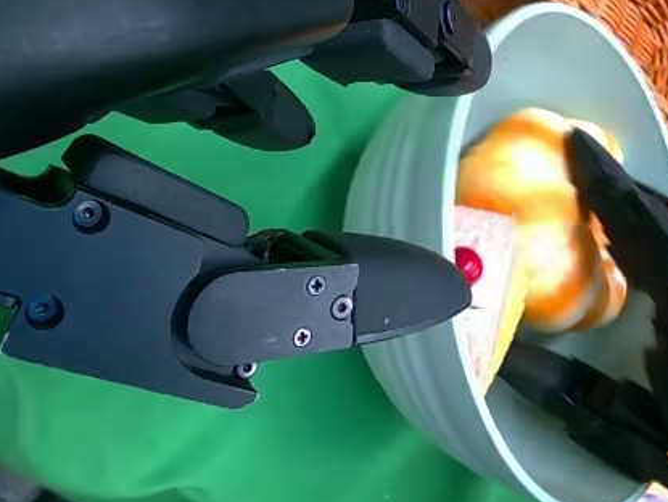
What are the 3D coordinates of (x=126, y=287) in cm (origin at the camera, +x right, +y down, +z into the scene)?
(-3.3, 0.6, 10.3)

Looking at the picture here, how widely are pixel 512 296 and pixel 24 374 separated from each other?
0.191m

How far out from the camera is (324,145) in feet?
1.011

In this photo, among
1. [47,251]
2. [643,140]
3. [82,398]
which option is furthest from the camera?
[643,140]

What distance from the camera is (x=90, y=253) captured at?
0.325 ft

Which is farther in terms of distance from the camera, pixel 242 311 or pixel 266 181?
pixel 266 181

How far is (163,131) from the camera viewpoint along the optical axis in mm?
271

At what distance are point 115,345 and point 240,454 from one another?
0.185 meters

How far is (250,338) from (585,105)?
0.831 feet

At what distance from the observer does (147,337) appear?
0.347ft

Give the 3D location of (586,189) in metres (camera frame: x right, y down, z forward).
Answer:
(0.115, -0.028, 0.281)

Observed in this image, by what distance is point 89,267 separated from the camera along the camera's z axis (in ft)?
0.326

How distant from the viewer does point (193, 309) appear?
0.351ft

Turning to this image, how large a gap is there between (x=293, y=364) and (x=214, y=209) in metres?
0.183

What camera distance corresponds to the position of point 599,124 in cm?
30.9

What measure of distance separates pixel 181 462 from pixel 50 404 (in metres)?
0.055

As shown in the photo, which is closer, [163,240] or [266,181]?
[163,240]

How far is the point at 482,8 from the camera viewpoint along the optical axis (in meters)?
0.336

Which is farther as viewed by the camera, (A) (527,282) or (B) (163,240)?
(A) (527,282)

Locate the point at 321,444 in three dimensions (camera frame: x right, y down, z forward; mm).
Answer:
(-5, 87, 293)

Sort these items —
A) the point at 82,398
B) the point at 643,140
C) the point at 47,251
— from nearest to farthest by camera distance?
the point at 47,251 → the point at 82,398 → the point at 643,140

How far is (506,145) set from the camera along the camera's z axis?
0.285 m

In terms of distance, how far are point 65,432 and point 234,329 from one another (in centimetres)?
16.8
